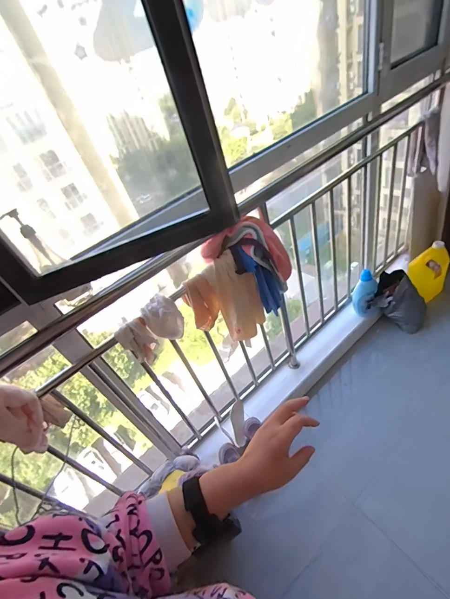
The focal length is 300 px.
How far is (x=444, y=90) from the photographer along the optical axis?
1549mm

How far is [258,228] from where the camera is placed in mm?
1037

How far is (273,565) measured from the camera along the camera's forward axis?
1180 mm

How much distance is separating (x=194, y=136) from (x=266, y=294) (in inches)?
27.90

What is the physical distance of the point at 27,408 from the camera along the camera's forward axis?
0.78m

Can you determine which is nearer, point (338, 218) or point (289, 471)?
point (289, 471)

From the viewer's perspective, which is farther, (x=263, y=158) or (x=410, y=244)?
(x=410, y=244)

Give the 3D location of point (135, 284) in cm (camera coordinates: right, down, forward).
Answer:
(-27.2, -4.6, 90.0)

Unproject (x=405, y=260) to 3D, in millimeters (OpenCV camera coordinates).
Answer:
(1286, -280, 2106)

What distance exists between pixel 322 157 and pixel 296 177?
13.3 centimetres

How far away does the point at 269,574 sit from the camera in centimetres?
116.5

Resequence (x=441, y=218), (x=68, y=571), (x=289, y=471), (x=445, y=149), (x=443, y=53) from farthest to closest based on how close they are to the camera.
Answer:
(x=441, y=218) > (x=445, y=149) > (x=443, y=53) > (x=289, y=471) > (x=68, y=571)

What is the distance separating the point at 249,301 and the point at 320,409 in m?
1.37

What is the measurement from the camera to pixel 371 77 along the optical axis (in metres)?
1.28

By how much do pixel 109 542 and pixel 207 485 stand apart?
13.2cm

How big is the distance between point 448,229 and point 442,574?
1836 mm

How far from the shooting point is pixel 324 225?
5.257 ft

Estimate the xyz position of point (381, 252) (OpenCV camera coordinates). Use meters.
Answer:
(1.065, -0.318, 2.013)

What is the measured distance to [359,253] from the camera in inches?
69.90

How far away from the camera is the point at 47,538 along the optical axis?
0.28m

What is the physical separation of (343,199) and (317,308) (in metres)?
0.64

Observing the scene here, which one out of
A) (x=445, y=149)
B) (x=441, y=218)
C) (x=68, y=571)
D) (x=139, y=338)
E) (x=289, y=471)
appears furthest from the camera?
(x=441, y=218)
